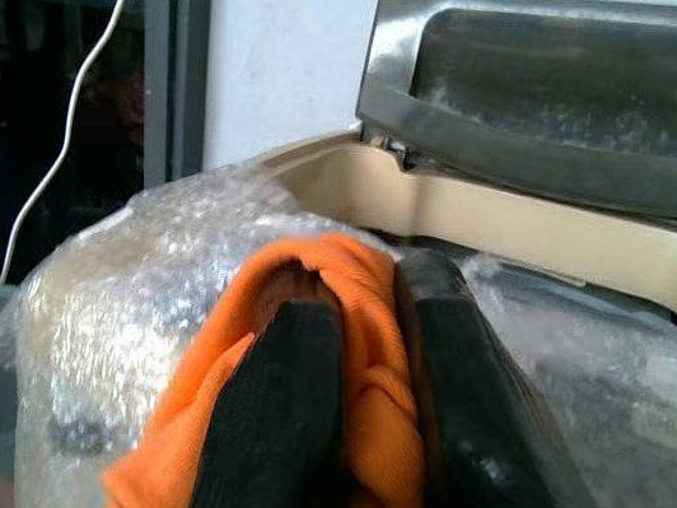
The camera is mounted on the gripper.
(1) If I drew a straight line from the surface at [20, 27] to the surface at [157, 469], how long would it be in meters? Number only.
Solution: 1.401
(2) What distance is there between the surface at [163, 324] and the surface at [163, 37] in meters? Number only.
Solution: 0.634
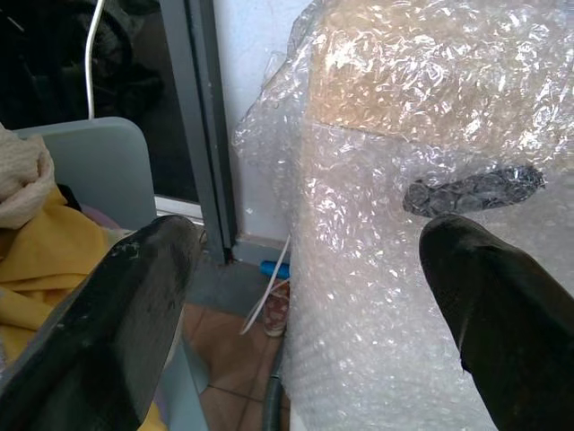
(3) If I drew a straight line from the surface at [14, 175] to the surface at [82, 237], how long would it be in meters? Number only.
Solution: 0.062
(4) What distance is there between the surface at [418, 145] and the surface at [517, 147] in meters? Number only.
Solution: 0.037
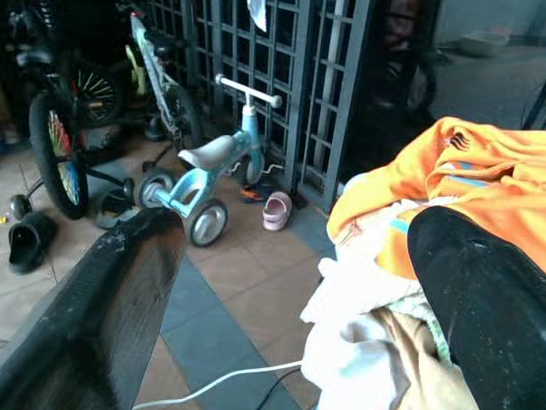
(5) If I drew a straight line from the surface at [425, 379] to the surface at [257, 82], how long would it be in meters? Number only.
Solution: 1.360
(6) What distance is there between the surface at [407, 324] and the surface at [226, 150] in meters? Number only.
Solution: 1.087
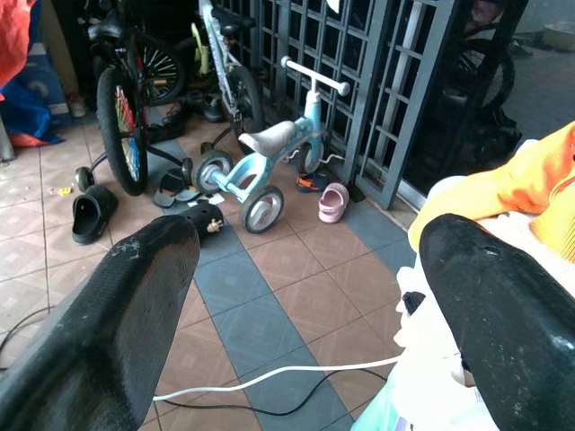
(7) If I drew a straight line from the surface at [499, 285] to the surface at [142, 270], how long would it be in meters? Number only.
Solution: 0.067
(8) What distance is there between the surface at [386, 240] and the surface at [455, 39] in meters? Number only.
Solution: 0.643
